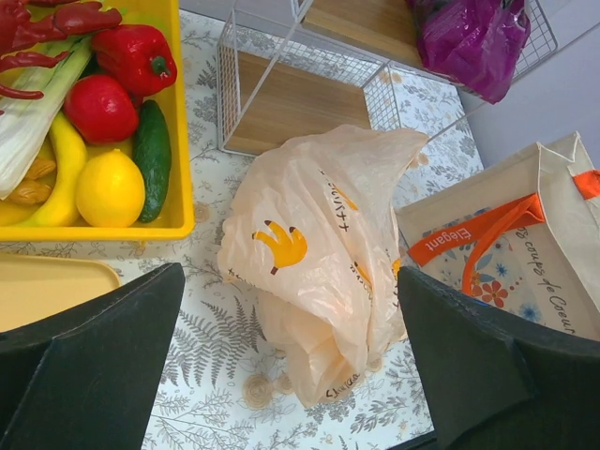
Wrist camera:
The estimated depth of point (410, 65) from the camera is 39.5 cm.
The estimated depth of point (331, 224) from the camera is 39.5 cm.
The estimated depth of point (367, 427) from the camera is 50.2 cm.
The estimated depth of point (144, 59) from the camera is 41.3 cm.
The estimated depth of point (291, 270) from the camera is 34.3 cm.
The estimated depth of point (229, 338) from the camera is 45.4 cm.
